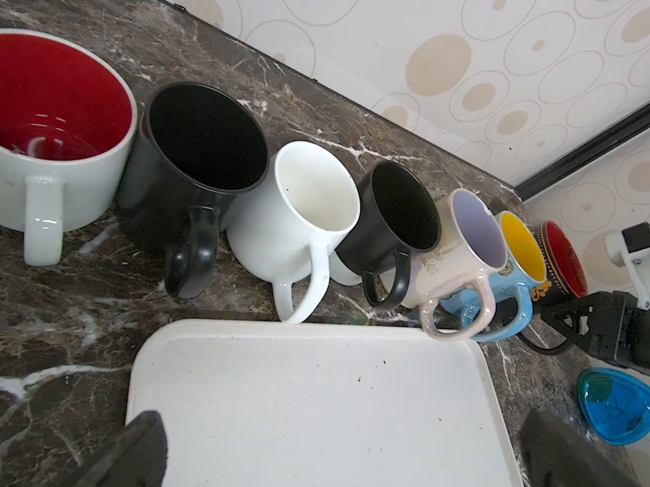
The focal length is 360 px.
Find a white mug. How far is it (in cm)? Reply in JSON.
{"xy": [295, 217], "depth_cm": 25.9}
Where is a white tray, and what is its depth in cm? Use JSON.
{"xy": [338, 439], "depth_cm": 29.3}
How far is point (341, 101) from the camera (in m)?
0.53
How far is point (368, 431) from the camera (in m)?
0.31
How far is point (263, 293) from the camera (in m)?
0.32
